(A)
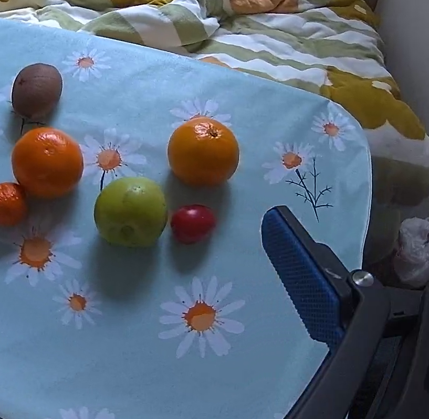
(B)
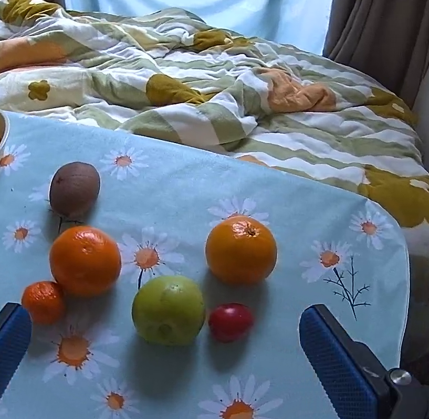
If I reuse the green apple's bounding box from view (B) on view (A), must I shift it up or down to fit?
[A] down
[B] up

B

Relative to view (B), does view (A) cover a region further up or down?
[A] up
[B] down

B

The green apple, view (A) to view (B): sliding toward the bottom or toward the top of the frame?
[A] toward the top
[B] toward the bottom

B

